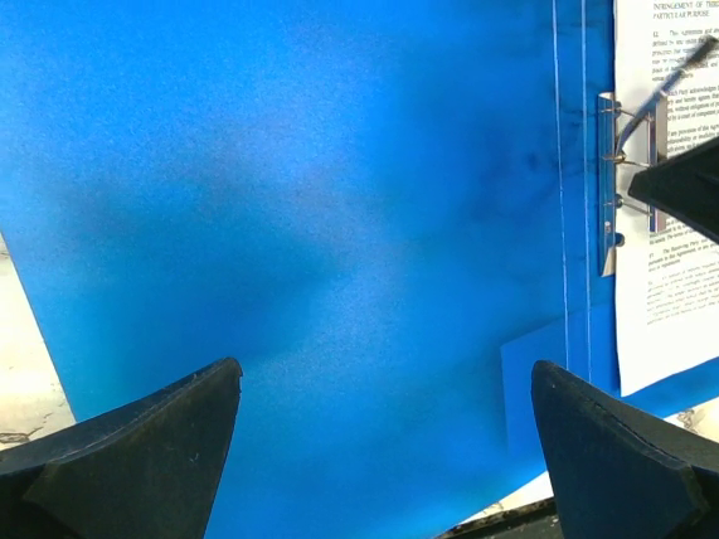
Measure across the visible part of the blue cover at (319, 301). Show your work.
Real size ≈ 28.4 cm
Edges: (32, 301), (611, 301)
Size in the image = 611 - 32 = 579 px
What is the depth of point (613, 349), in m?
0.31
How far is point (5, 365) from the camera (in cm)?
18.1
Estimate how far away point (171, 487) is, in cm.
10.6
